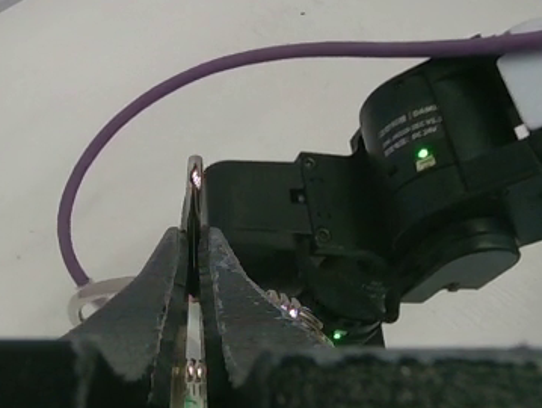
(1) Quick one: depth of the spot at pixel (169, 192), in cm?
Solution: It's roughly 55.7 cm from the lens.
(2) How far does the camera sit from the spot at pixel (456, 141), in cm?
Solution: Roughly 23.3 cm from the viewpoint.
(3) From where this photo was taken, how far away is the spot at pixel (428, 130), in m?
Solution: Depth: 0.240 m.
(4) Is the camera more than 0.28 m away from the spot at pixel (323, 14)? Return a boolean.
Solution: True
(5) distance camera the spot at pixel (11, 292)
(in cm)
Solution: That's 49.7 cm.
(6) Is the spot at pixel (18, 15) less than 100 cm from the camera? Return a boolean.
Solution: True
